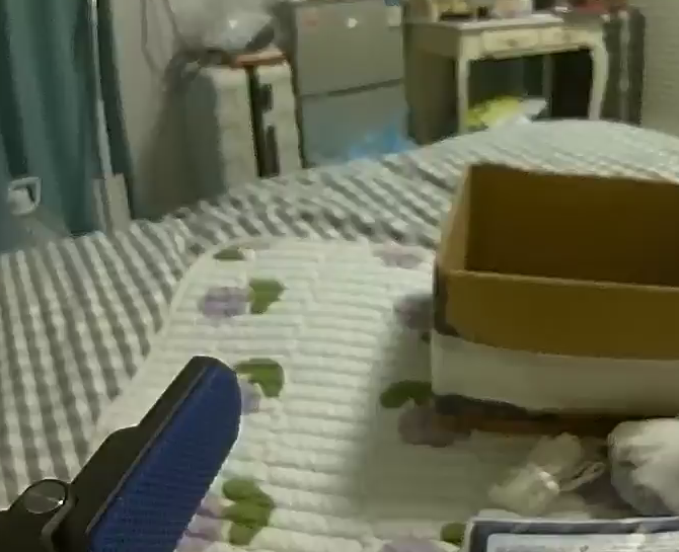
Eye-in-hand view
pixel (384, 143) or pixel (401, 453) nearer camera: Pixel (401, 453).
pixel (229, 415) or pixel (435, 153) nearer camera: Pixel (229, 415).
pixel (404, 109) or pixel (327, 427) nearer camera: Pixel (327, 427).
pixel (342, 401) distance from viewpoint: 415 millimeters.
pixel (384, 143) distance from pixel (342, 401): 1520 millimeters.
